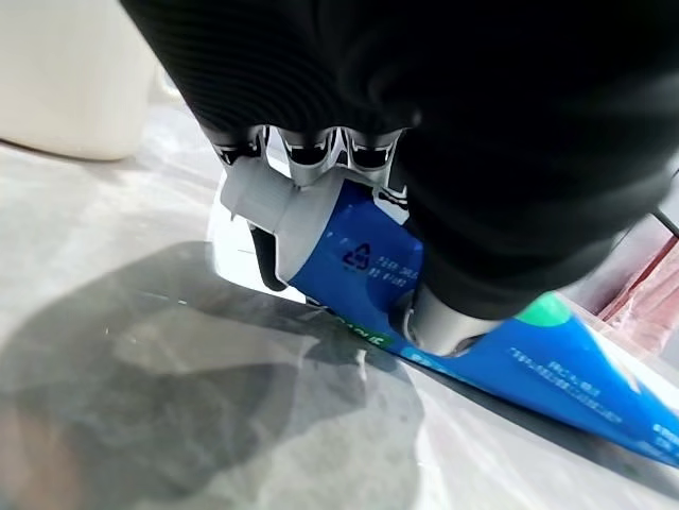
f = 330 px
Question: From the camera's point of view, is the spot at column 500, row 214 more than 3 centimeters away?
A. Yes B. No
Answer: A. Yes

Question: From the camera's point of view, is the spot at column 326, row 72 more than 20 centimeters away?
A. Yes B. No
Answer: B. No

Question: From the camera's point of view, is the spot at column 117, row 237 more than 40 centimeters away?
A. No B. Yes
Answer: A. No

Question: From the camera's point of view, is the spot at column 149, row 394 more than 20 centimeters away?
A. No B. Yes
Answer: A. No

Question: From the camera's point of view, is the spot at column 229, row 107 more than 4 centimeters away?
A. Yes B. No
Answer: A. Yes

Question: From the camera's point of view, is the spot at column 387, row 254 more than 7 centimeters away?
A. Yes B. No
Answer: A. Yes

